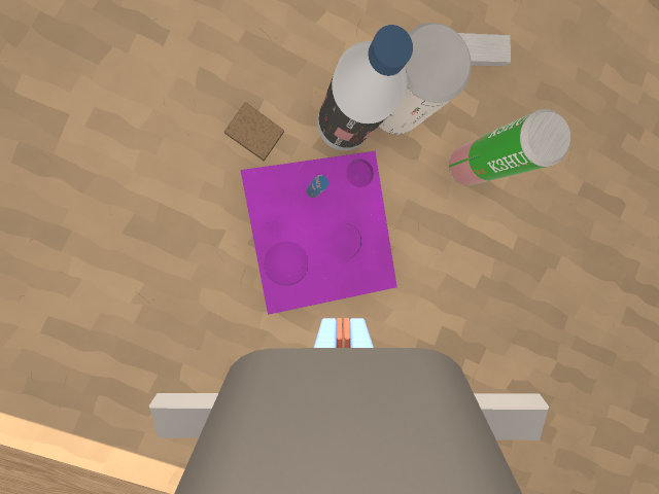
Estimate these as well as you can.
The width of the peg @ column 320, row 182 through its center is 1.6 cm.
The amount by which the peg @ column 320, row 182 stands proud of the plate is 6.4 cm.
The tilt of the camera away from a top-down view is 10°.
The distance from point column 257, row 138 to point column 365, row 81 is 16.2 cm.
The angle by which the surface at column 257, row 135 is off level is 0°.
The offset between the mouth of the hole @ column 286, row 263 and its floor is 0.6 cm.
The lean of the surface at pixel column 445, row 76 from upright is 90°.
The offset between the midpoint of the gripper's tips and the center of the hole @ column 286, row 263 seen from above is 1.7 cm.
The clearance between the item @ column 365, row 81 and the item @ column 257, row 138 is 4.1 cm.
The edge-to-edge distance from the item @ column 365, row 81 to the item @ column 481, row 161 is 11.2 cm.
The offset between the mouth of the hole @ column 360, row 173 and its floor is 1.1 cm.
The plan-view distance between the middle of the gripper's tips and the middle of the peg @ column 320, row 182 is 9.3 cm.
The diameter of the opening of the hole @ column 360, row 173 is 3.4 cm.
